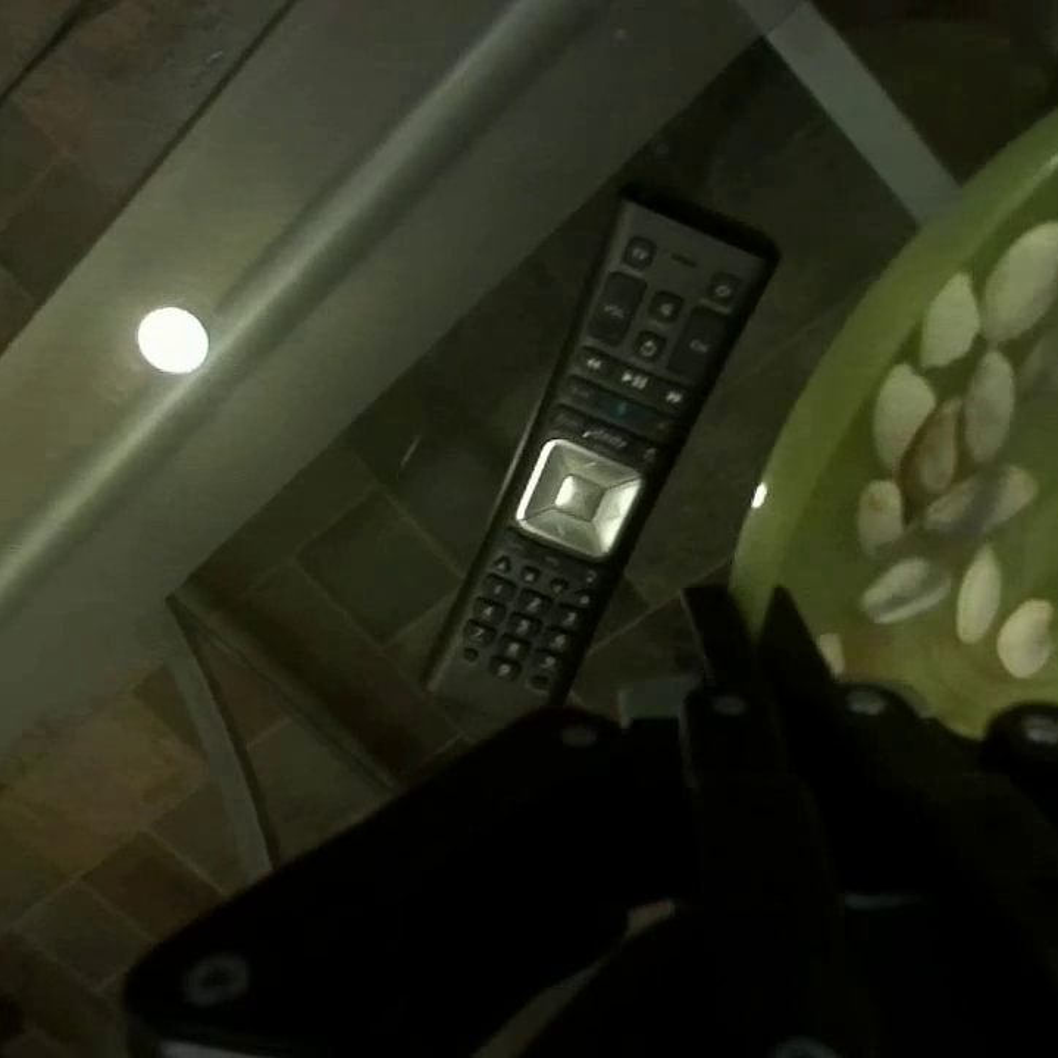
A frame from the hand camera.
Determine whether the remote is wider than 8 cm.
Nope
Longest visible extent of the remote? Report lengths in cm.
18.2
